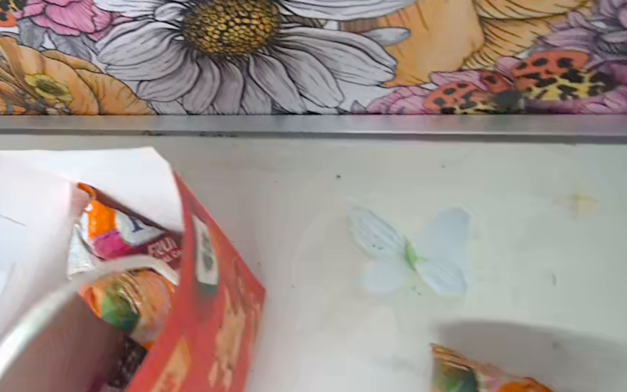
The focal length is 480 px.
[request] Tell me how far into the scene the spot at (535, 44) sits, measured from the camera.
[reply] 46.6 cm
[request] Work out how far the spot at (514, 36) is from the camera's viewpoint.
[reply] 45.8 cm
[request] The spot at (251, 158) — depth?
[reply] 54.1 cm
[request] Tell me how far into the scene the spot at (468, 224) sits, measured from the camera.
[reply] 48.9 cm
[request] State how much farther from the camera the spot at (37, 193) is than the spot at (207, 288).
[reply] 4.7 cm
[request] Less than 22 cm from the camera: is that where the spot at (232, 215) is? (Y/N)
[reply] N
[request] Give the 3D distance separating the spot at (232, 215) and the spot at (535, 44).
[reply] 30.8 cm
